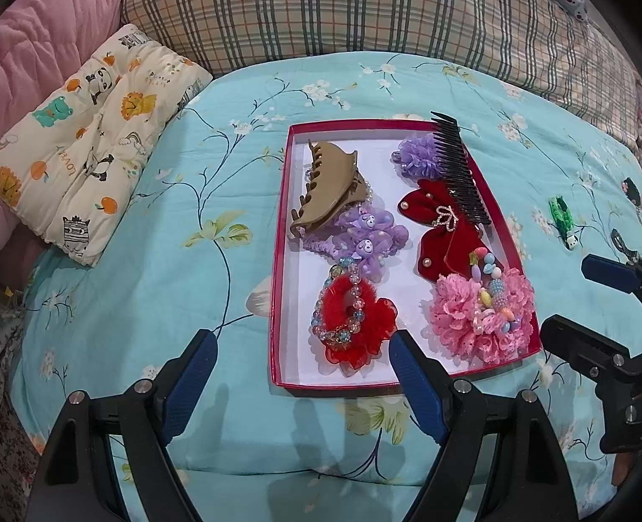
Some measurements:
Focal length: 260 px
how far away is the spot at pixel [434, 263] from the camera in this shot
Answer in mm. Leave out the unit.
207
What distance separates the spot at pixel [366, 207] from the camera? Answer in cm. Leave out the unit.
22.1
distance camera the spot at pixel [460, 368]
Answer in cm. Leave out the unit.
17.0
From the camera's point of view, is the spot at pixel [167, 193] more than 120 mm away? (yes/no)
yes
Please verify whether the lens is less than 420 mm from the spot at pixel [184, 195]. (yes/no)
yes
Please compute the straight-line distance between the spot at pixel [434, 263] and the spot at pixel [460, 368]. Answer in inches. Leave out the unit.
3.5
